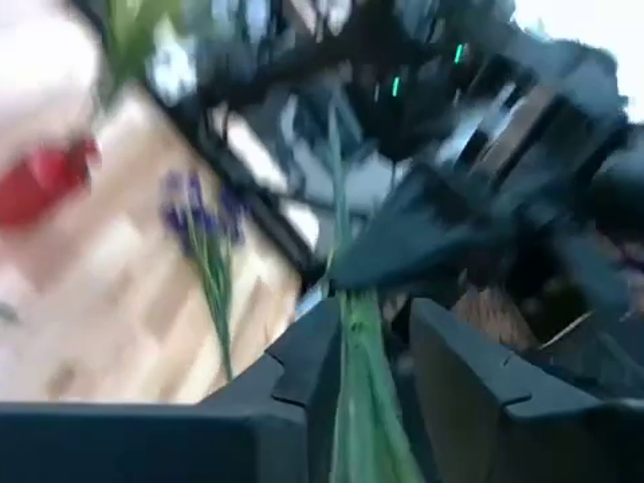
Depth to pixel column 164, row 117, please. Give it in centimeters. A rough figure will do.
I'd say 67 cm.
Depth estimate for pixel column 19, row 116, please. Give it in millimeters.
That's 482 mm.
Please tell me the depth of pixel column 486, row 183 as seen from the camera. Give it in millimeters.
186 mm or so.
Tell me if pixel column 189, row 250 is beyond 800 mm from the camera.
No
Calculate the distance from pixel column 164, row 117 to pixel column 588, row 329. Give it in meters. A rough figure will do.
Estimated: 0.64 m.
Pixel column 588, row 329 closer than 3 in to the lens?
No
